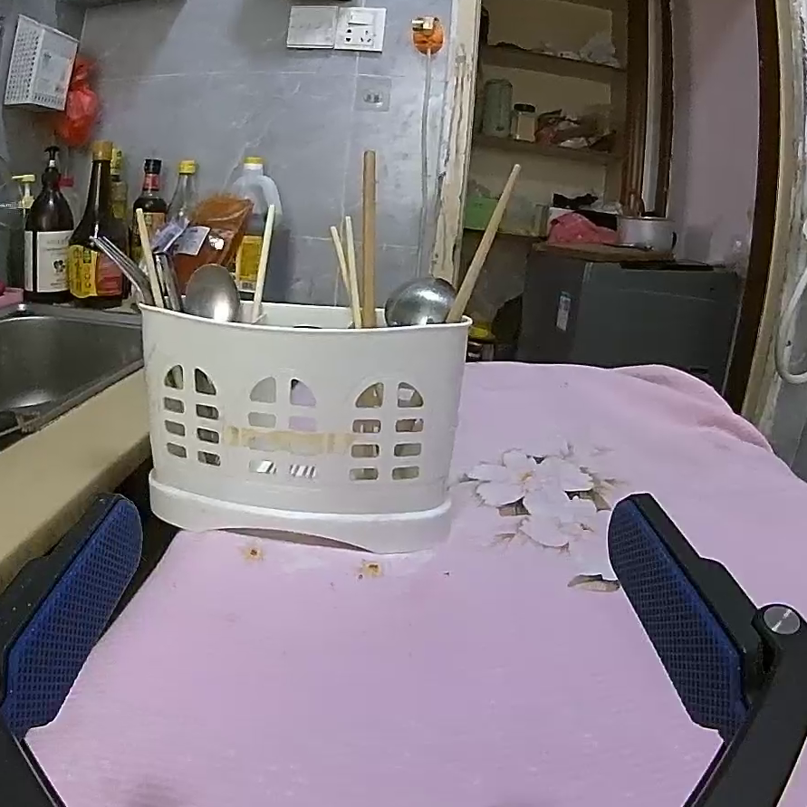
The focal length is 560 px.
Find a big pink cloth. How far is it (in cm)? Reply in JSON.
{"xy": [464, 720], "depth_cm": 17.6}
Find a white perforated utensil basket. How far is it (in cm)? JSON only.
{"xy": [298, 422], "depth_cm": 28.2}
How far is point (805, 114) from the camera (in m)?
0.806
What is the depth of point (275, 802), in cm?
13.3
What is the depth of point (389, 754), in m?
0.159
